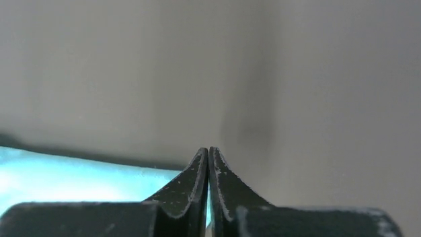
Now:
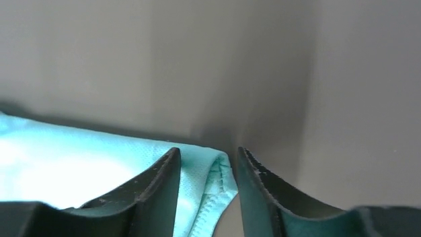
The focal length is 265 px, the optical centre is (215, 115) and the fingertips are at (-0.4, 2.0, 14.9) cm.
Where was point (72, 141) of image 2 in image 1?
[65, 170]
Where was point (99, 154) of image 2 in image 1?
[92, 181]
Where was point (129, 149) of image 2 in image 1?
[120, 176]
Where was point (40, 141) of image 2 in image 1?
[32, 169]
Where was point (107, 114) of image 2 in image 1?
[98, 144]
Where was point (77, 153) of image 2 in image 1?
[69, 181]
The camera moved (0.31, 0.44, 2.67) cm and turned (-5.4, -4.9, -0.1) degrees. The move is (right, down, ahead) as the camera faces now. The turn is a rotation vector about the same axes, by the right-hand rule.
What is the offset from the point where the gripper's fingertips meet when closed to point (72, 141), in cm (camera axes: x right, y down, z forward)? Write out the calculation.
Match in image 1: (65, 170)
Lens distortion: small
Without the rotation = (65, 170) rotated by (5.4, 4.9, 0.1) degrees = (95, 142)
Parallax in x = 95 − 72 = 23 px
Pixels from centre = 95 − 215 = -120 px
Depth = (focal length × move right − pixels from centre × move ahead) ÷ parallax = (265 × 0.31 − (-120) × 2.67) ÷ 23 = (82.15 − (-320.4)) ÷ 23 = 402.55 ÷ 23 = 17.5 cm
Right of the camera ≈ -9.6 cm
Down from the camera ≈ 1.8 cm
From the fingertips = (right, down, depth) − fingertips = (-9.6, 1.8, 17.5) − (-0.4, 2.0, 14.9) = (-9.2, -0.2, 2.6) cm
Would the fingertips close on that exact spot? no
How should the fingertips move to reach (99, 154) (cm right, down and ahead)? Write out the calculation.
Match in image 1: (92, 181)
Lens distortion: small
Without the rotation = (92, 181) rotated by (5.4, 4.9, 0.1) degrees = (120, 153)
Parallax in x = 120 − 99 = 21 px
Pixels from centre = 120 − 215 = -95 px
Depth = (focal length × move right − pixels from centre × move ahead) ÷ parallax = (265 × 0.31 − (-95) × 2.67) ÷ 21 = (82.15 − (-253.65)) ÷ 21 = 335.8 ÷ 21 = 16.0 cm
Right of the camera = (x − centre x) × depth ÷ focal length = (99 − 215) × 16.0 ÷ 265 = -7.0 cm
Down from the camera = (y − centre y) × depth ÷ focal length = (154 − 115) × 16.0 ÷ 265 = 2.4 cm
From the fingertips = (right, down, depth) − fingertips = (-7.0, 2.4, 16.0) − (-0.4, 2.0, 14.9) = (-6.6, 0.4, 1.1) cm
Would the fingertips close on that exact spot? no
